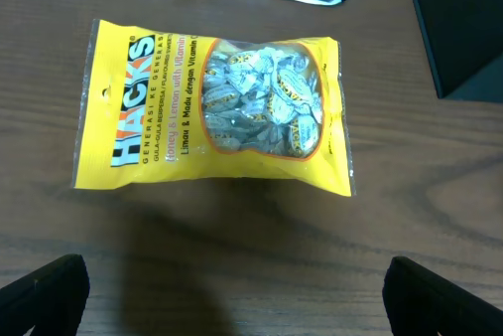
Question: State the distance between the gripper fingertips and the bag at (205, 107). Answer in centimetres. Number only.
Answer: 11.1

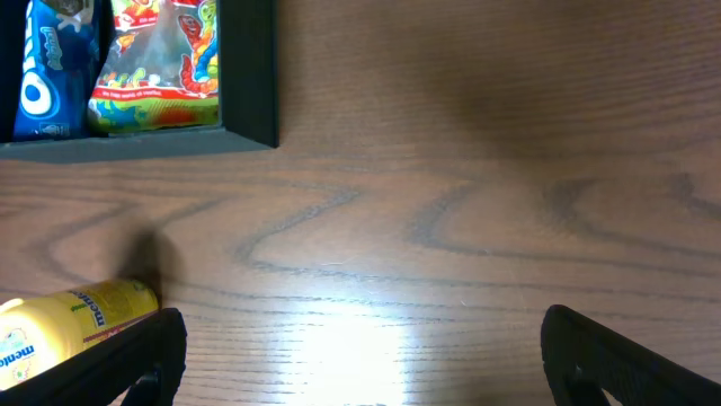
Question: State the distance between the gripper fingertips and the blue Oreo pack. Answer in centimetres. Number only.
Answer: 30.7

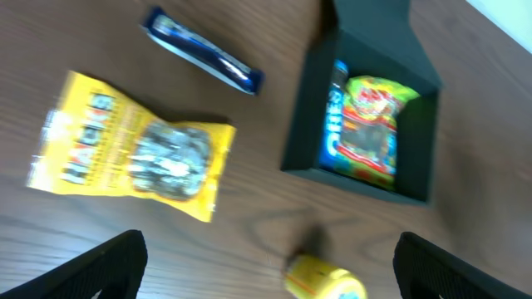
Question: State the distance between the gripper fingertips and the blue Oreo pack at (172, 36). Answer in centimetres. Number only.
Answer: 27.6

